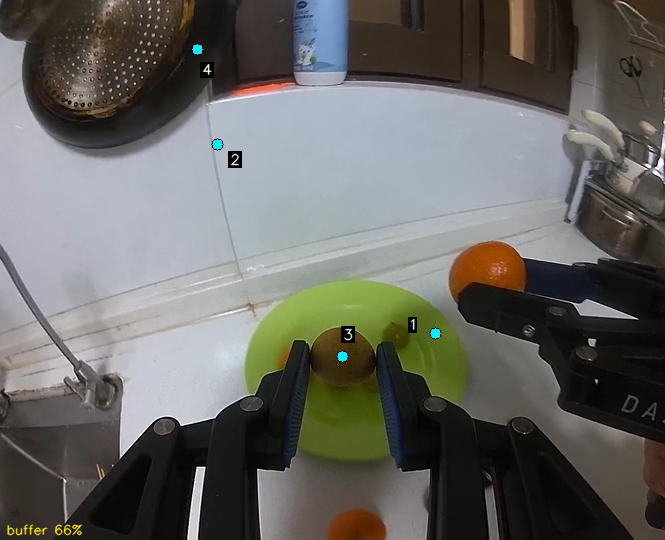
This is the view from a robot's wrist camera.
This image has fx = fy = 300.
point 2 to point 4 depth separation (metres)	0.083
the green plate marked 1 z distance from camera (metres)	0.295
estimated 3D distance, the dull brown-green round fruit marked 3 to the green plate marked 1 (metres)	0.215
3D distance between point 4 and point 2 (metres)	0.101
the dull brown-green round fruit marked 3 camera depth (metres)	0.111
